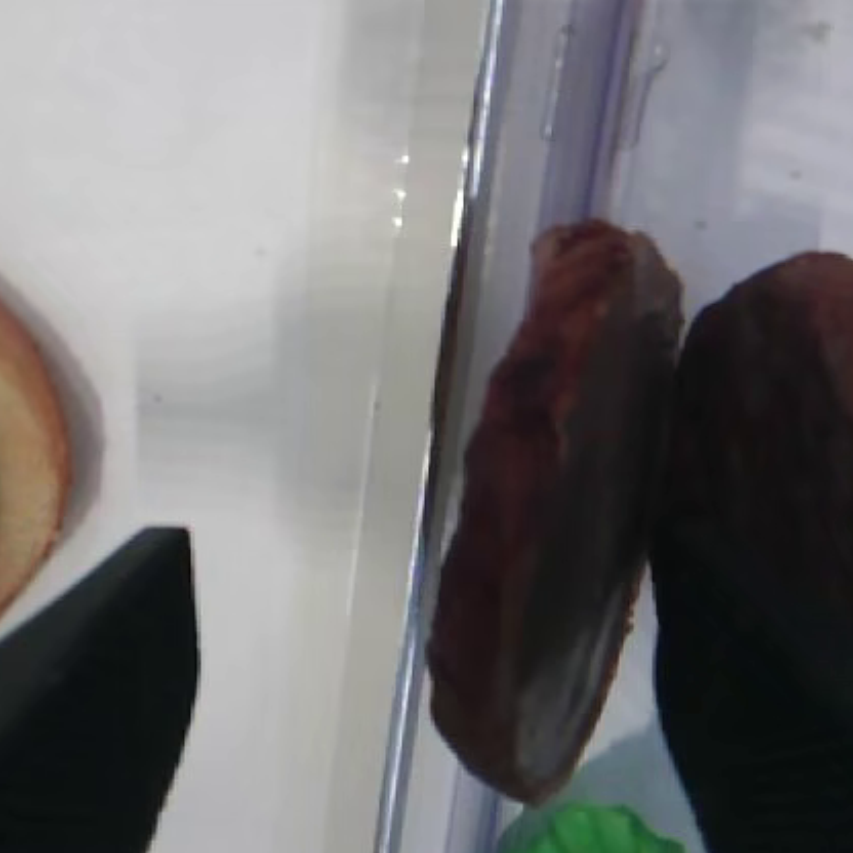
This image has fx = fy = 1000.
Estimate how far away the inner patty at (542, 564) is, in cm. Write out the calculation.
Real span ≈ 7.7 cm
Endpoints: (495, 790), (614, 227)
Apparent span = sqrt((614 - 495)^2 + (790 - 227)^2) = 575 px
Distance = focal length * real span / apparent span = 1000 * 7.7 / 575 = 13.4 cm
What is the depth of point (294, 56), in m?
0.182
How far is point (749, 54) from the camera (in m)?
0.190
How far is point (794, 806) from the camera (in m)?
0.083
